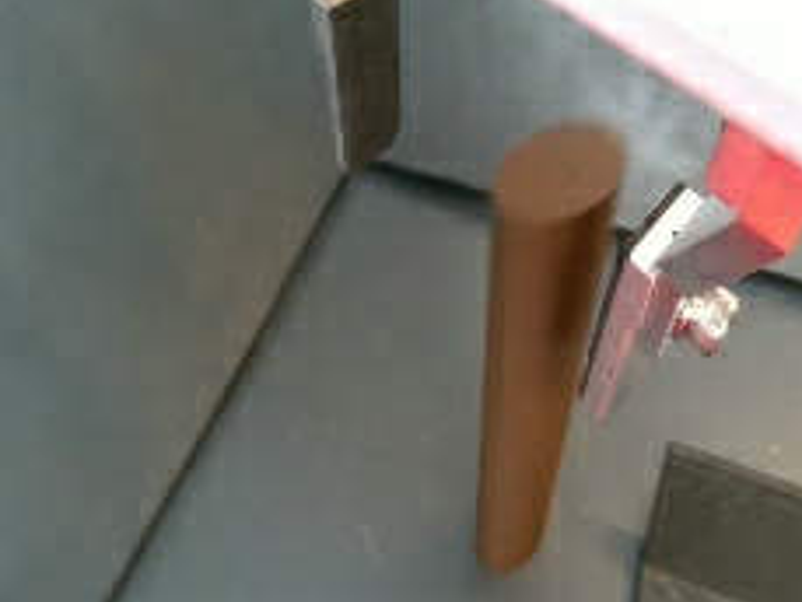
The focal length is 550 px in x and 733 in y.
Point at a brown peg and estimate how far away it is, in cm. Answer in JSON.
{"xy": [555, 190], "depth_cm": 12.1}
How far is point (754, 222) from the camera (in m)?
0.084
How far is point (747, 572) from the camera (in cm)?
21.7
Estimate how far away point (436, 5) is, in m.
0.332
